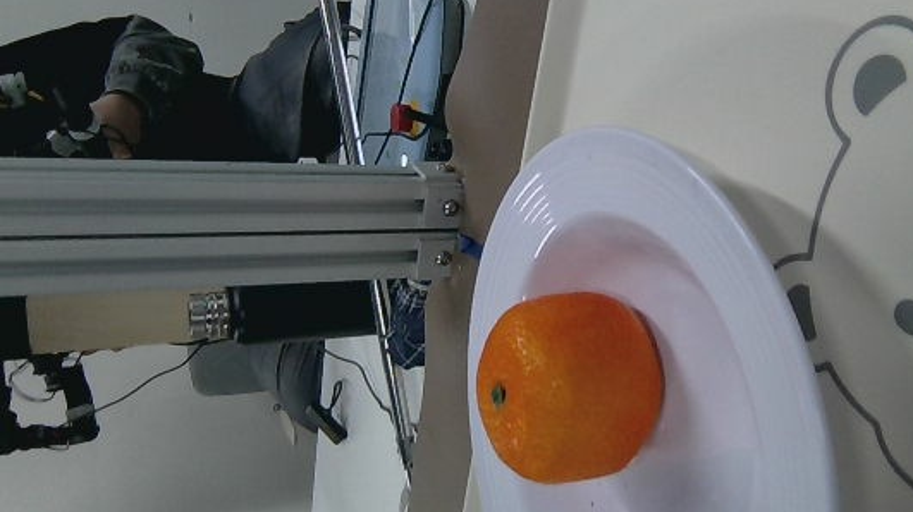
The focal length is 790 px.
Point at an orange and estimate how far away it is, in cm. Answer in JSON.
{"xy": [571, 380], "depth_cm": 27.1}
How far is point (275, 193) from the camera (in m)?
0.415
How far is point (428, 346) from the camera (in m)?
0.532
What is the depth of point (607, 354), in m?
0.279
